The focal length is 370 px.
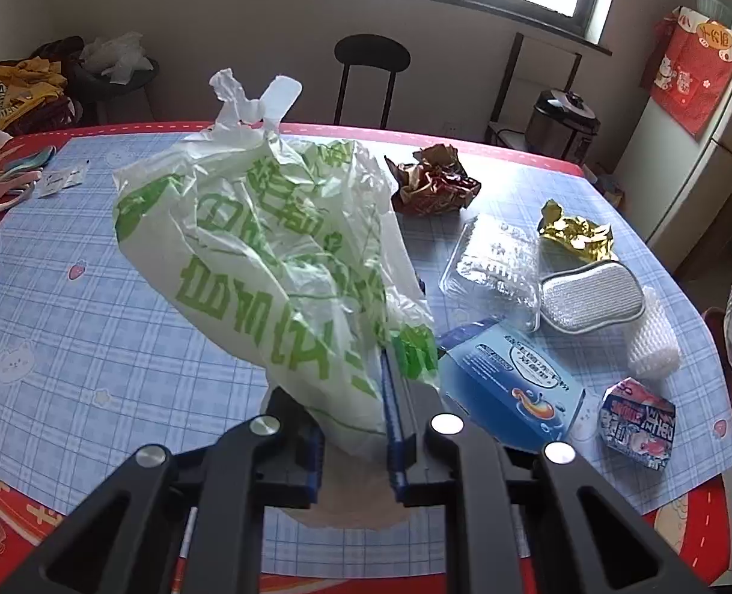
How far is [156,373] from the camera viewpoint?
29.8 centimetres

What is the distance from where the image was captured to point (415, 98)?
131.3 cm

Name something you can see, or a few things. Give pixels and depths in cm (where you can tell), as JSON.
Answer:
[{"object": "clear plastic container", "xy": [497, 264]}, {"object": "blue box", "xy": [515, 390], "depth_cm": 27.0}, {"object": "crumpled brown wrapper", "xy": [434, 180], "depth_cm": 45.5}, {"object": "small crumpled printed packet", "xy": [638, 423], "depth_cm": 30.0}, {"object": "grey sponge", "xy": [593, 294], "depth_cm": 38.6}, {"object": "white foam net", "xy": [653, 342]}]

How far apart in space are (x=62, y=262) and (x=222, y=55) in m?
1.051

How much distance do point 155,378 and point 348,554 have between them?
225mm

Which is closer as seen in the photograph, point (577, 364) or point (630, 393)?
point (630, 393)

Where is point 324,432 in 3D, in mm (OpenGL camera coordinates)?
(-10, -33, -86)

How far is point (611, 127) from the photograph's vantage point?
1485 millimetres

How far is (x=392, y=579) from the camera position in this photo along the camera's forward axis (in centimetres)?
22.4

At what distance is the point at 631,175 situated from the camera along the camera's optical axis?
1.446m

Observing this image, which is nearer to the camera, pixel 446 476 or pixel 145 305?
pixel 446 476

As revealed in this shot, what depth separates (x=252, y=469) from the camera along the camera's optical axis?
2.58 inches

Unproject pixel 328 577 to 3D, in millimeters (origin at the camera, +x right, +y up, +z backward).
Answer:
(-26, -215, -220)

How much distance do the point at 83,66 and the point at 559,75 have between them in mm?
1841

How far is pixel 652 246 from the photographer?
4.537 feet

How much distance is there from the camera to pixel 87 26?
29.55 inches

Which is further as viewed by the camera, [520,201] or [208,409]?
[520,201]

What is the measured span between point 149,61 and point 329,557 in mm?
1295
